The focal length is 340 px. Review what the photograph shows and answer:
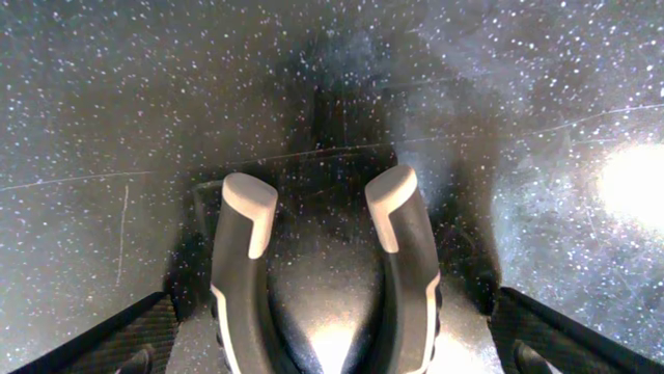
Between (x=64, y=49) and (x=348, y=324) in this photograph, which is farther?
(x=348, y=324)

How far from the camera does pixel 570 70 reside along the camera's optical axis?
81 millimetres

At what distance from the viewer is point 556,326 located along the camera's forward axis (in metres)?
0.071

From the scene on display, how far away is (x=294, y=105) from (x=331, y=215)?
3.0cm

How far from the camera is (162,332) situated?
0.295 feet

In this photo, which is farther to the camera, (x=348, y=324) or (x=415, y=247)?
(x=348, y=324)

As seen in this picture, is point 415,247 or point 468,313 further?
point 468,313

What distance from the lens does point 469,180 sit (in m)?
0.088

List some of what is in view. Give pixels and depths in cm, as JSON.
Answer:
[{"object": "pliers", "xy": [241, 248], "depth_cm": 7.6}, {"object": "worktop", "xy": [633, 182], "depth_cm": 9.0}]

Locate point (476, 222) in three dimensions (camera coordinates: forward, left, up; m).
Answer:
(0.092, -0.042, -0.010)

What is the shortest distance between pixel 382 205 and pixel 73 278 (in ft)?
0.289

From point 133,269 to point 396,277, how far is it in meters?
0.072

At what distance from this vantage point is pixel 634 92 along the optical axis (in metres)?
0.083

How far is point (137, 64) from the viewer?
7.8cm

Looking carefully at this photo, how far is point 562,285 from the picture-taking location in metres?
0.099

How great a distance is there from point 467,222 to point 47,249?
0.377 feet

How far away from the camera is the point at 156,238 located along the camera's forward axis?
9.1cm

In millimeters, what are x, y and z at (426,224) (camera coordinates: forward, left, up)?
(78, -24, -9)
